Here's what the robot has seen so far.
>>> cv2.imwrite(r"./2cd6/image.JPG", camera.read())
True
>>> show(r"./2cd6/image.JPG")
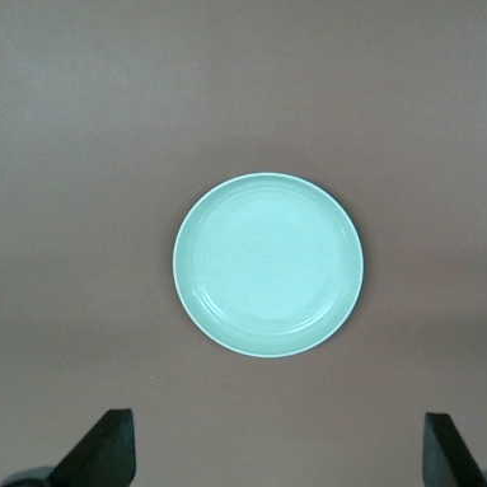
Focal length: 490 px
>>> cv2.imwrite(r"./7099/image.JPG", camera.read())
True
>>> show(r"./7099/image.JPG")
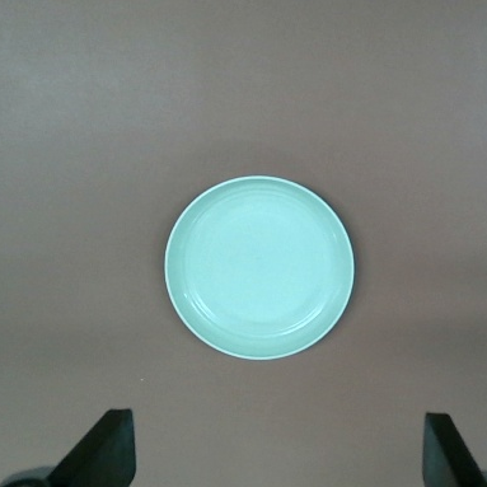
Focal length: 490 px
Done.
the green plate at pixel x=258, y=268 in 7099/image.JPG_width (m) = 0.20
